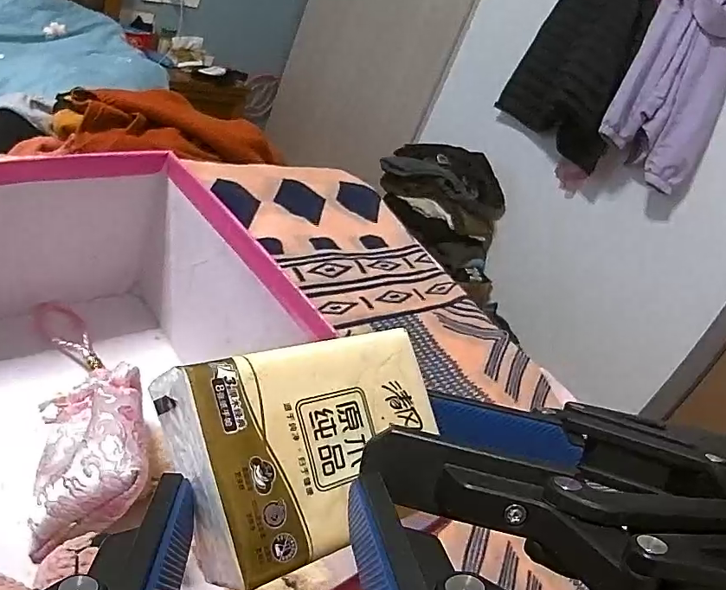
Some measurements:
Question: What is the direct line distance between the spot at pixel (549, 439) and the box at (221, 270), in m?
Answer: ~0.175 m

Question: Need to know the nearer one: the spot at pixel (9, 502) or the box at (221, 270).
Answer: The spot at pixel (9, 502) is in front.

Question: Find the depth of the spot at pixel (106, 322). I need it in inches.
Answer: It's about 11.7 in away.

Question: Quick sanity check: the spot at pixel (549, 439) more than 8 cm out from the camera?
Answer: yep

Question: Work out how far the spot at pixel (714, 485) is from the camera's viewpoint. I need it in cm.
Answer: The spot at pixel (714, 485) sits about 11.7 cm away.

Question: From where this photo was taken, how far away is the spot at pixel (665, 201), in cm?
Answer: It's roughly 125.4 cm from the lens.

